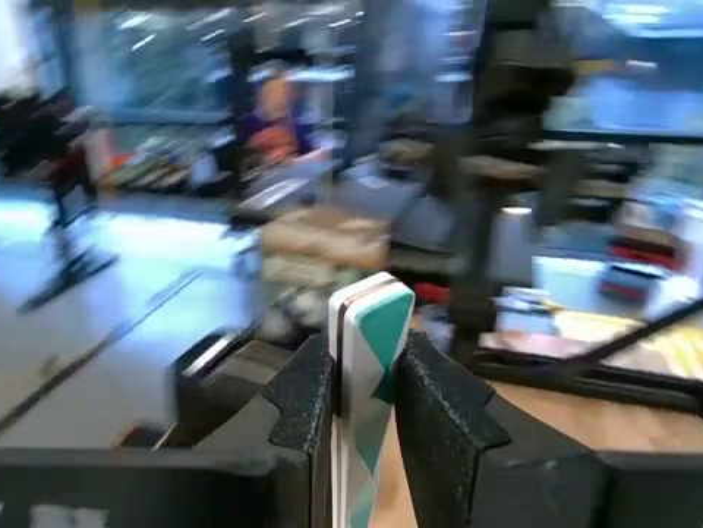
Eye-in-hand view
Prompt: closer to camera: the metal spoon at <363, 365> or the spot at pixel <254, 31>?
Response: metal spoon at <363, 365>

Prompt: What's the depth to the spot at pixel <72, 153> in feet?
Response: 7.0

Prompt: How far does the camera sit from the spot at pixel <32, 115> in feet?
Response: 6.6

